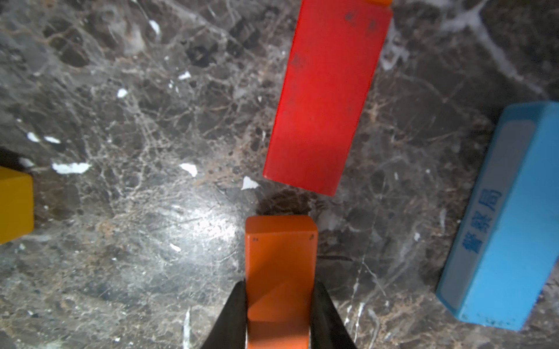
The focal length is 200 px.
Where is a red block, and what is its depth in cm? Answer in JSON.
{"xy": [342, 28], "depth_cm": 6.3}
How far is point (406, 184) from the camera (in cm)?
8.8
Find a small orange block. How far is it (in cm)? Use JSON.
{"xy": [280, 238], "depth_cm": 7.8}
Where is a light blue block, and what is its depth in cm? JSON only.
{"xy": [505, 249], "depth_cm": 7.8}
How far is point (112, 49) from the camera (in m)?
0.08
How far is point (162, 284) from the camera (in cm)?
10.7
